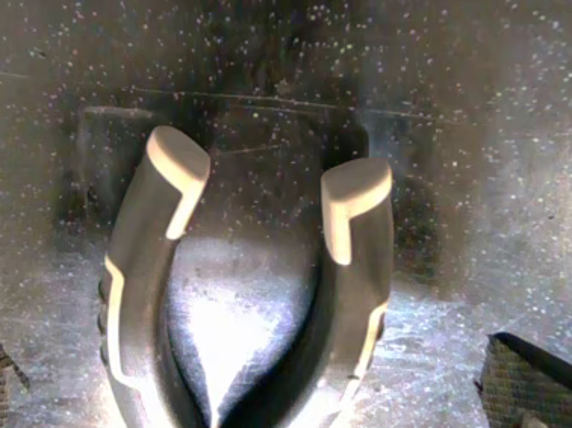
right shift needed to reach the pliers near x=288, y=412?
Yes.
